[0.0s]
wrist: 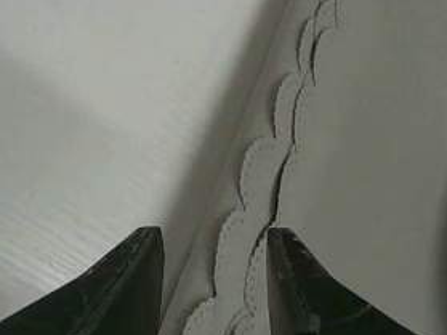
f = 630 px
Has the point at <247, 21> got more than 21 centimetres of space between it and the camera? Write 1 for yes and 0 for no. 1
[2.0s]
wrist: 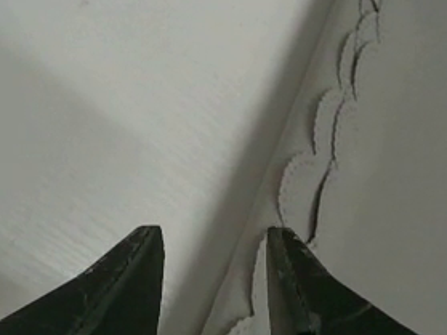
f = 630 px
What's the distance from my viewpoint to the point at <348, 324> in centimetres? 8.6
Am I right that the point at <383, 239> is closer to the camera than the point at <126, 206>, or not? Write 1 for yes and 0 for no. 0
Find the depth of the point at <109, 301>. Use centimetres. 9.7
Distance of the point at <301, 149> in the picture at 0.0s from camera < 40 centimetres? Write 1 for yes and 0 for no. 1
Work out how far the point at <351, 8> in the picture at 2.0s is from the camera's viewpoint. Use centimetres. 27.5
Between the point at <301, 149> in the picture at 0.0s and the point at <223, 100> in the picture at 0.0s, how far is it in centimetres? 3.8
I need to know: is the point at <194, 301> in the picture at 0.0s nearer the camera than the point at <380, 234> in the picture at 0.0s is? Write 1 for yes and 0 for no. 1
